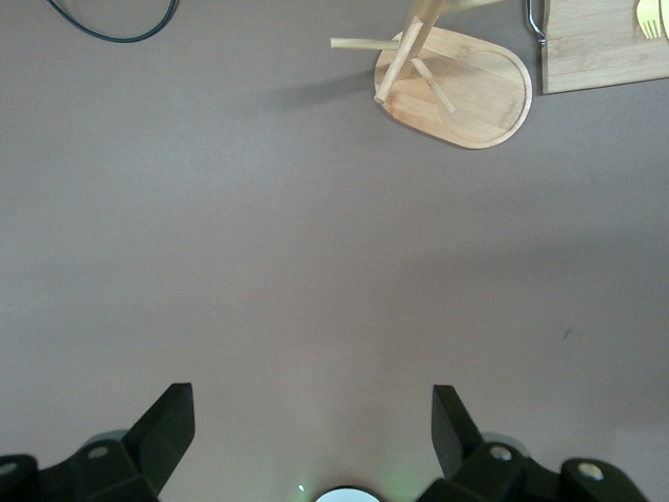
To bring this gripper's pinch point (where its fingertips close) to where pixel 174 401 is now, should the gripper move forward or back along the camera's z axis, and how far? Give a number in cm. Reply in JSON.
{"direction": "back", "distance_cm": 2.9}

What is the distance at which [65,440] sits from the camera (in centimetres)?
72.8

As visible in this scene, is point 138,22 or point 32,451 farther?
point 32,451

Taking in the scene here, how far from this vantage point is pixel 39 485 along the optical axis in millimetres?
100

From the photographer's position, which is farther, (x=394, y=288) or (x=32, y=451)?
(x=32, y=451)

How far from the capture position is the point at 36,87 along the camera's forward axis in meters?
0.596

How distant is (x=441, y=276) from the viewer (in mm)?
622

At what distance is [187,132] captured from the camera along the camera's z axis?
59.9 centimetres

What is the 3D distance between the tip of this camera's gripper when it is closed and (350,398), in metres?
0.542

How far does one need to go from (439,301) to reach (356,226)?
0.174m

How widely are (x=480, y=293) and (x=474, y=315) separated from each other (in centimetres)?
3.7

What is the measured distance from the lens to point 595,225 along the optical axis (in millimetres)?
592

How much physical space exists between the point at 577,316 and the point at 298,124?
51.5cm

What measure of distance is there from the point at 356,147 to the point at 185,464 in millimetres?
628

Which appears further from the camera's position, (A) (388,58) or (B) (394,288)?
(B) (394,288)

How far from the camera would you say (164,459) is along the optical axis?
12.7 centimetres

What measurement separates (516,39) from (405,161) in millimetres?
219

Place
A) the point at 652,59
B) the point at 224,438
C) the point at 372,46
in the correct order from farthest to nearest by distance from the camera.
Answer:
the point at 224,438 > the point at 652,59 > the point at 372,46

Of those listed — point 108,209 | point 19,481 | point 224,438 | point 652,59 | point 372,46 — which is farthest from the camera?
point 224,438

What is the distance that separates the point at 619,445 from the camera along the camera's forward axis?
666 mm

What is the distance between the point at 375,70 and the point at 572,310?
1.522ft

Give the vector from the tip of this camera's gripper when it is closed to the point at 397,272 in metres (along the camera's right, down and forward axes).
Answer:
(0.102, -0.036, 0.460)

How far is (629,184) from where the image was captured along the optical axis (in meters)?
0.577

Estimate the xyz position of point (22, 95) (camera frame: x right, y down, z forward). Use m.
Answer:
(-0.470, -0.238, 0.600)

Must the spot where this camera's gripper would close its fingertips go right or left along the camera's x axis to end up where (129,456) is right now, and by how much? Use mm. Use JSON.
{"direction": "left", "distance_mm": 47}

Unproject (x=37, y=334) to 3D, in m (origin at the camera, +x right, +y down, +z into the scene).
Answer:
(-0.513, 0.134, 0.684)

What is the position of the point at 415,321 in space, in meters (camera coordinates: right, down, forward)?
(0.123, 0.104, 0.640)
